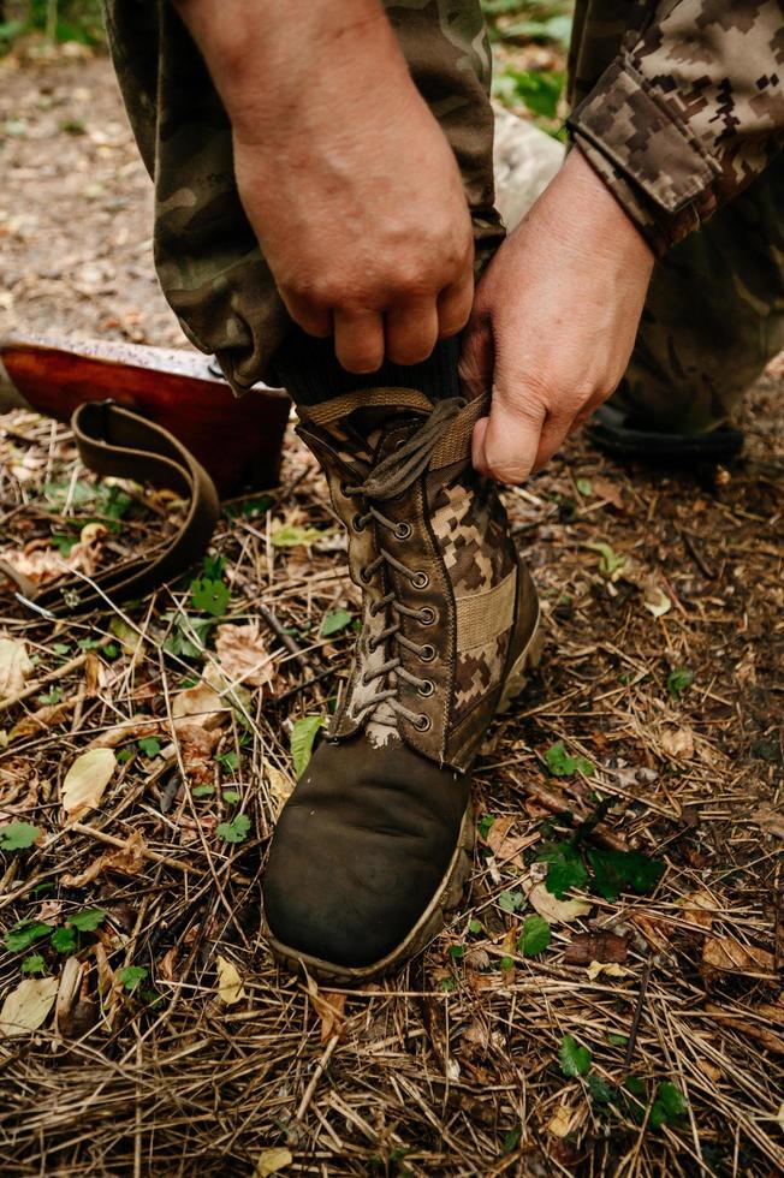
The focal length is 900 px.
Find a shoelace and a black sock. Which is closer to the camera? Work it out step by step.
Shoelace: at (393, 608), depth: about 49.0 cm
Black sock: at (333, 380), depth: about 44.3 cm
Compare the depths: 44.3 < 49.0
Closer to the camera: black sock
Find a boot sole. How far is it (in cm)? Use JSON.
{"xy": [440, 894], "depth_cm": 45.6}
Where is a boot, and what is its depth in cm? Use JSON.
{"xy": [398, 686], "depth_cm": 48.6}
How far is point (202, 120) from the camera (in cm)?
39.9
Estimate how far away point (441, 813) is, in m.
0.469
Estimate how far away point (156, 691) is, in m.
0.563
